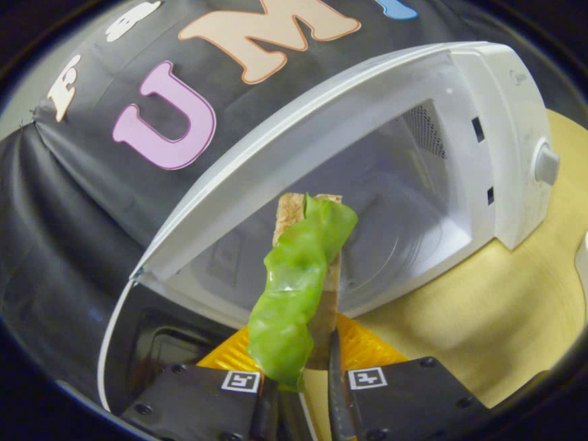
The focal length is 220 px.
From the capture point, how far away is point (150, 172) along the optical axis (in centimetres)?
49.7

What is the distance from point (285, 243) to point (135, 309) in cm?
16.1

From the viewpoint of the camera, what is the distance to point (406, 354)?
0.179 metres

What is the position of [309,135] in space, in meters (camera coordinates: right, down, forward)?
(0.008, -0.052, 0.109)

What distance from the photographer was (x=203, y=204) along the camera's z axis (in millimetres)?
132

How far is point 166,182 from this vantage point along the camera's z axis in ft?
1.723

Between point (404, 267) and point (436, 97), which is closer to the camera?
point (436, 97)

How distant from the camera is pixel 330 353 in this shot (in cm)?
8.5

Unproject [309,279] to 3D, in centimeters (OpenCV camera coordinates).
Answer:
(0.7, 3.2, 9.9)

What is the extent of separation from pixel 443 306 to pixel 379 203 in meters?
0.202

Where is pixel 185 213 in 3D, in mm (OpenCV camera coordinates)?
(-76, -6, 137)

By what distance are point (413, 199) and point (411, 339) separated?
0.714 ft

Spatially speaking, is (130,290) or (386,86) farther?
(130,290)

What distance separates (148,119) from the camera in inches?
15.88

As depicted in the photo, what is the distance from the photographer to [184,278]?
0.679 feet

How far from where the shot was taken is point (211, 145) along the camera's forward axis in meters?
0.480

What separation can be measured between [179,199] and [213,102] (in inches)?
12.79

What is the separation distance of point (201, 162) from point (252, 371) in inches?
21.47

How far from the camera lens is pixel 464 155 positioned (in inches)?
4.66

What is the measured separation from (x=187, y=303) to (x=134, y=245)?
675 millimetres

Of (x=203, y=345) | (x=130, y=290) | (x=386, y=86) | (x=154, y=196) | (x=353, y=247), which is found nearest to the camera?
(x=386, y=86)

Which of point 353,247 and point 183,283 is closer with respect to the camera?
point 183,283

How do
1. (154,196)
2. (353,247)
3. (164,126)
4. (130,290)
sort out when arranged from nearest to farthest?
(130,290), (353,247), (164,126), (154,196)
